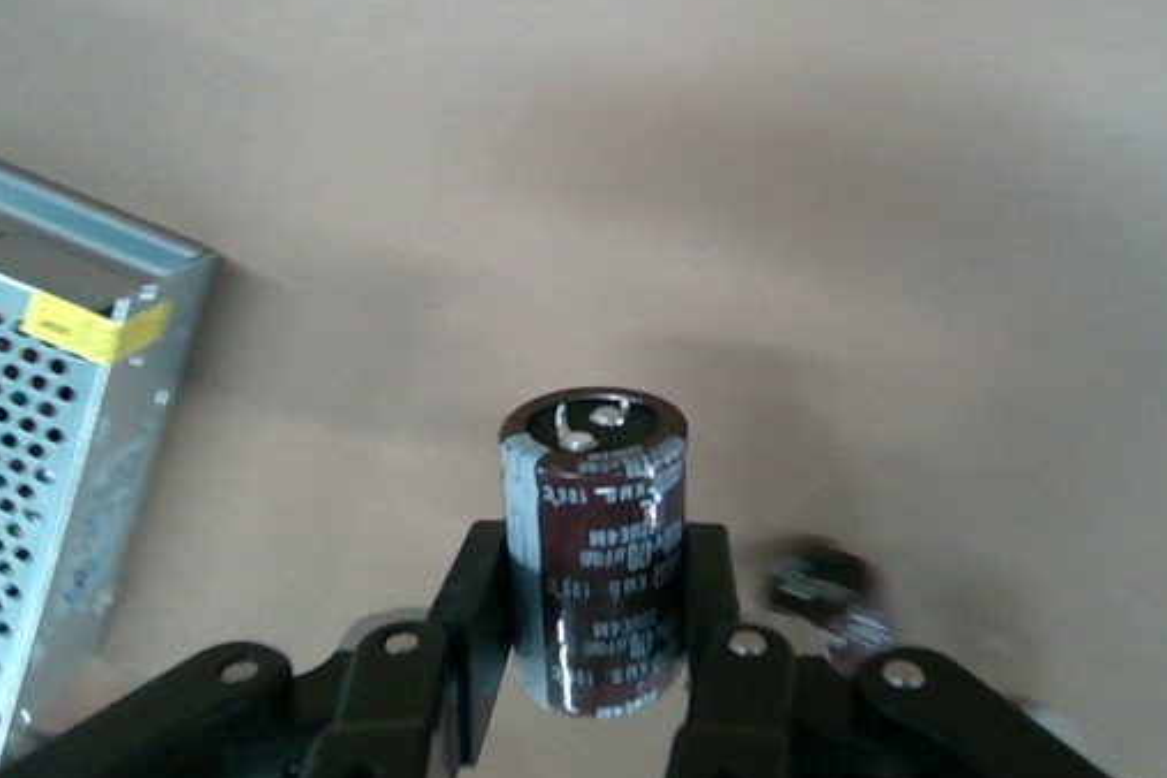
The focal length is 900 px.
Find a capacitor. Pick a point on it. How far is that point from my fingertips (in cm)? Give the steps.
Where the fingertips would meet: at (595, 604), depth ~ 16.4 cm
Capacitor: at (595, 553), depth ~ 13.6 cm
Ahead = object depth - fingertip depth = 13.6 - 16.4 = -2.8 cm
Right of the fingertips ~ 0.2 cm
Down from the fingertips ~ -1.9 cm
Distance = sqrt(ahead**2 + right**2 + down**2) = sqrt((-2.8)**2 + 0.2**2 + (-1.9)**2) = 3.4 cm
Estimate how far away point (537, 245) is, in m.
0.215
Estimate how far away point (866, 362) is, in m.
0.220
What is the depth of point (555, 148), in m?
0.209
